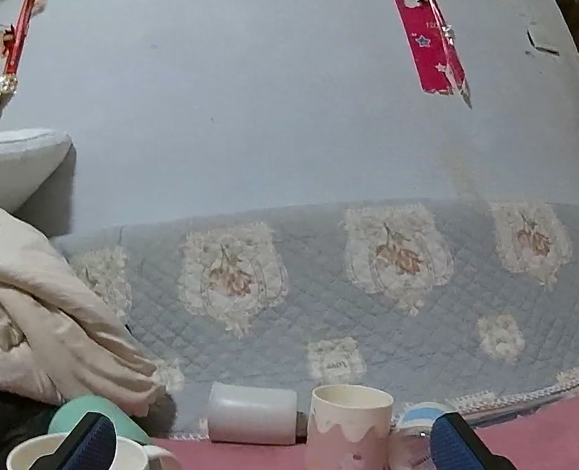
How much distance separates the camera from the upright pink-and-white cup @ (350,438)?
Approx. 293 millimeters
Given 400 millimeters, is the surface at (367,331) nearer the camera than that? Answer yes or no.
No
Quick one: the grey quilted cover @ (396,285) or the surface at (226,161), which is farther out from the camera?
The surface at (226,161)
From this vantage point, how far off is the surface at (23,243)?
Approx. 440 millimeters
